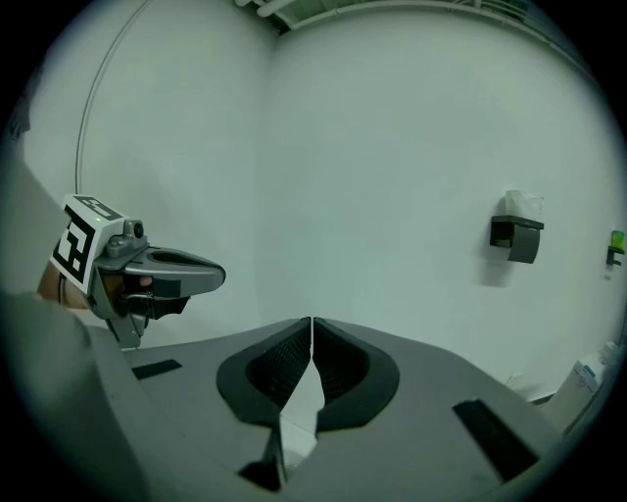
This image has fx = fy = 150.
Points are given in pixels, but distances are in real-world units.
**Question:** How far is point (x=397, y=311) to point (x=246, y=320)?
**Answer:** 747 millimeters

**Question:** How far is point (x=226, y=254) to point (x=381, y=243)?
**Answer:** 650 millimeters

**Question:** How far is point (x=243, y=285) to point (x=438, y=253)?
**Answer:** 861 millimeters

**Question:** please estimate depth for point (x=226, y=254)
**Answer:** 612 millimeters

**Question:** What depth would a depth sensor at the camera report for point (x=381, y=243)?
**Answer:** 508 millimeters

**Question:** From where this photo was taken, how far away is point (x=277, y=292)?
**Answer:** 755 millimeters

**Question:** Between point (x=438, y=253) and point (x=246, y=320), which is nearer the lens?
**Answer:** point (x=438, y=253)

